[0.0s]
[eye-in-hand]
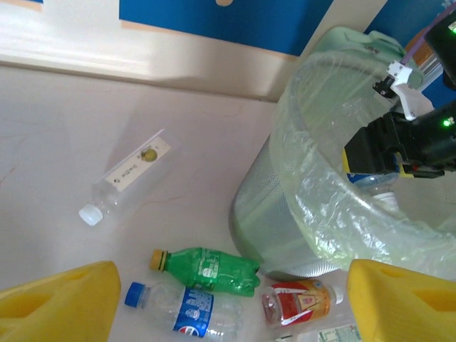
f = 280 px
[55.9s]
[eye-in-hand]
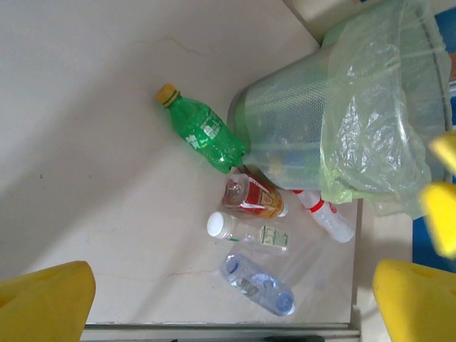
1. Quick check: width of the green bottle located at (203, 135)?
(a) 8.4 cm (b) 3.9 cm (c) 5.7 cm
c
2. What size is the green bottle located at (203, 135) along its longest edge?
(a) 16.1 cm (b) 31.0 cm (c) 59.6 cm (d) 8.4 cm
a
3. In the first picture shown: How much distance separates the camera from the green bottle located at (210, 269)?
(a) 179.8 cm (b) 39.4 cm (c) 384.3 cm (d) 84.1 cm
b
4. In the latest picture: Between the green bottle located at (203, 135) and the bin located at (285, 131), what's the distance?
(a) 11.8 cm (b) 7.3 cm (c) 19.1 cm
a
